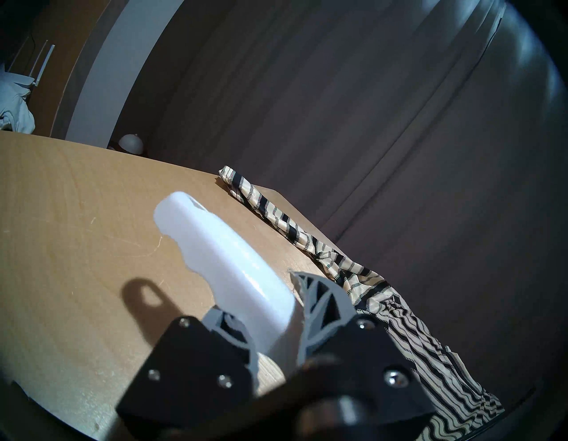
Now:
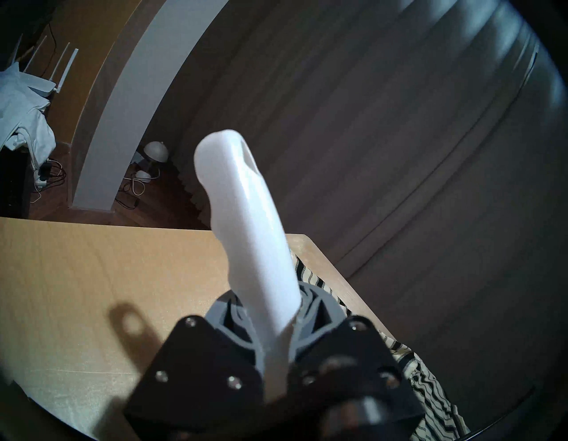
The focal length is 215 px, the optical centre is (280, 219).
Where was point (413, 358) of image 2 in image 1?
[387, 287]
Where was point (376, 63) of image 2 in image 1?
[339, 38]
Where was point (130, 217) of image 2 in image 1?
hidden
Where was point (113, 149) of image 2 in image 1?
[88, 140]
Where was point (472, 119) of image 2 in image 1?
[436, 81]
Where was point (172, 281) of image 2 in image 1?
[129, 183]
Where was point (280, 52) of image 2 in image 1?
[247, 37]
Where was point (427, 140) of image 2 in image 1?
[393, 105]
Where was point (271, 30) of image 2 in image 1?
[237, 17]
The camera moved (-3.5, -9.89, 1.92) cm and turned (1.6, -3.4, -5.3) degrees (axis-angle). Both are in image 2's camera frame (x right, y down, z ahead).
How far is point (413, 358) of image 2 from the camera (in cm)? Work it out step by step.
Same point in image 1: (387, 287)
Lens distortion: too large to triangulate
Estimated depth ~ 34.7 cm
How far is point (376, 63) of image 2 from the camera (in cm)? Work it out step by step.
Same point in image 1: (339, 38)
Lens distortion: too large to triangulate
Estimated depth ~ 103.2 cm
